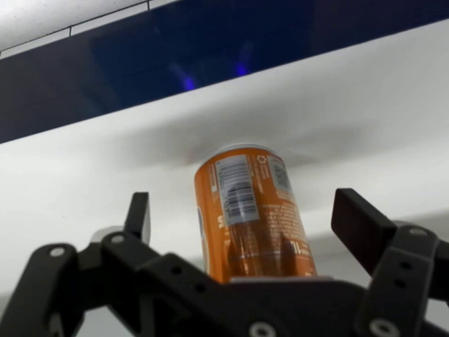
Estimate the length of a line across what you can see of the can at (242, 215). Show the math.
Real size ≈ 5.4 cm
Opposite edges: (199, 221), (297, 208)
Size in pixels = √((297 − 199)² + (221 − 208)²) = 99 px
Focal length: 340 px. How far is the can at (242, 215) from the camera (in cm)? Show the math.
Depth = focal length × real size ÷ size in pixels = 340 × 5.4 ÷ 99 = 18.5 cm
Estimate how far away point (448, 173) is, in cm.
24.7
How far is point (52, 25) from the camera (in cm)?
83.8
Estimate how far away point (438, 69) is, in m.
0.16
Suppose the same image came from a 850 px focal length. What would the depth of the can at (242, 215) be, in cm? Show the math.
Depth = focal length × real size ÷ size in pixels = 850 × 5.4 ÷ 99 = 46.4 cm
